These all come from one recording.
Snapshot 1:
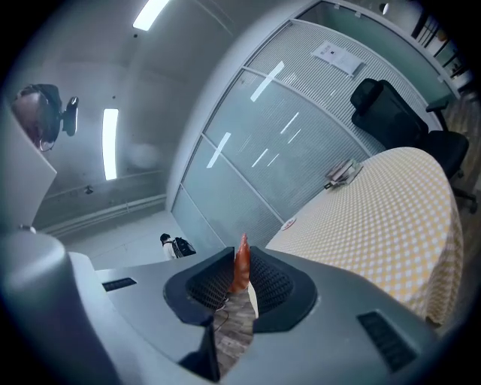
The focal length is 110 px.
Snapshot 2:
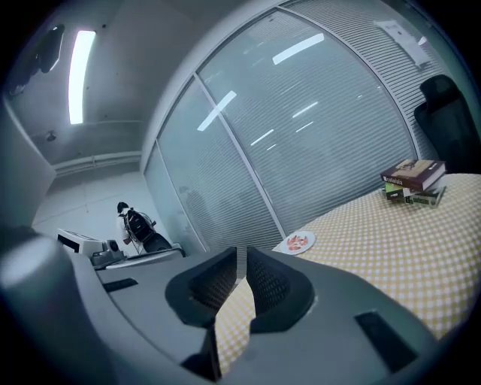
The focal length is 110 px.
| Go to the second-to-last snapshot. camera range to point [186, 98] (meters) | 1.65 |
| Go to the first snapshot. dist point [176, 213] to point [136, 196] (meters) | 1.36 |
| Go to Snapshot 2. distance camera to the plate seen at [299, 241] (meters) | 0.42 |
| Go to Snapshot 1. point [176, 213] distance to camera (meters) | 2.52 |
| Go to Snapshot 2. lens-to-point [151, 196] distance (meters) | 1.95 |
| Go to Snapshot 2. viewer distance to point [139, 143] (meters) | 1.80 |
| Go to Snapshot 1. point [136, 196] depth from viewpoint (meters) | 2.47 |
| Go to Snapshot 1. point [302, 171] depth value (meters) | 1.02 |
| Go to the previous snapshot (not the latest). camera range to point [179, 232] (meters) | 2.50 |
